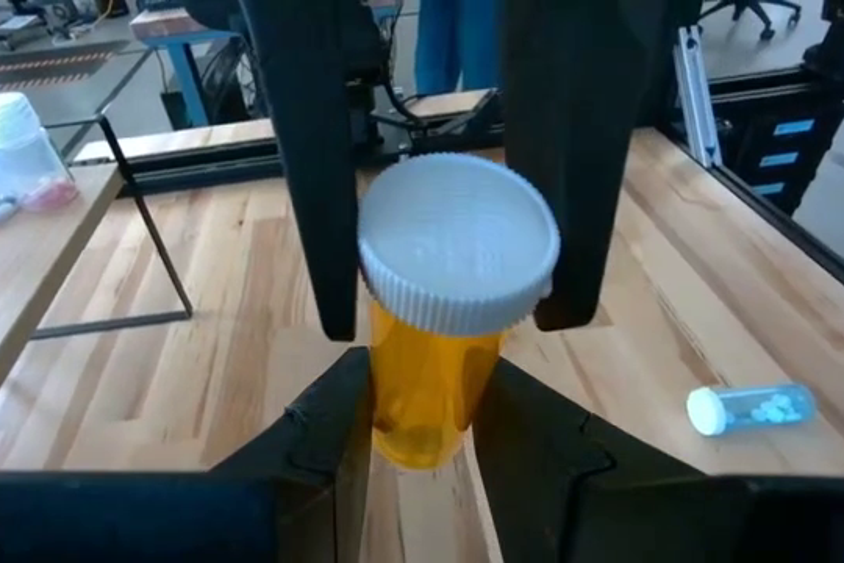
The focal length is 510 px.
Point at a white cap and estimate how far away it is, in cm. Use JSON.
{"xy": [458, 225], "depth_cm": 6.8}
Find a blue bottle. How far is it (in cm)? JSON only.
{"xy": [725, 408], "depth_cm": 29.3}
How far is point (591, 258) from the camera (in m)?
0.089
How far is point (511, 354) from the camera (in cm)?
36.7
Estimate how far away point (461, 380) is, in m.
0.082
